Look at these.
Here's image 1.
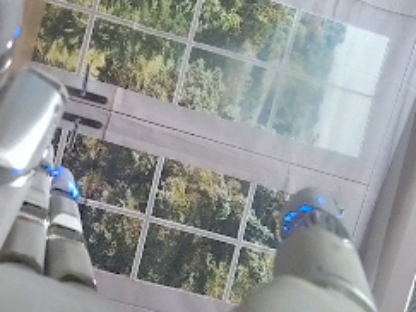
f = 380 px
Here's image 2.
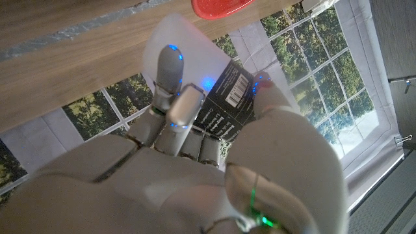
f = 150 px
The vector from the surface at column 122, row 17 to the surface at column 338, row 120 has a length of 859 mm.
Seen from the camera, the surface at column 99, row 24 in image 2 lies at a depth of 203 mm.
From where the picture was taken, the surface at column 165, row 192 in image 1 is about 774 mm away.
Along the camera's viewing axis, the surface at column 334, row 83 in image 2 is 661 mm out.
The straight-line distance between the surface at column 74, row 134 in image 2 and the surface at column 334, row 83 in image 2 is 1010 mm.
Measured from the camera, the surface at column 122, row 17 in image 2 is 214 mm away.
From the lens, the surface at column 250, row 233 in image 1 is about 845 mm away.
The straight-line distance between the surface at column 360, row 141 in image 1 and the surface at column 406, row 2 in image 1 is 271 mm.
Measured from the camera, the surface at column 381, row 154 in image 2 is 729 mm away.
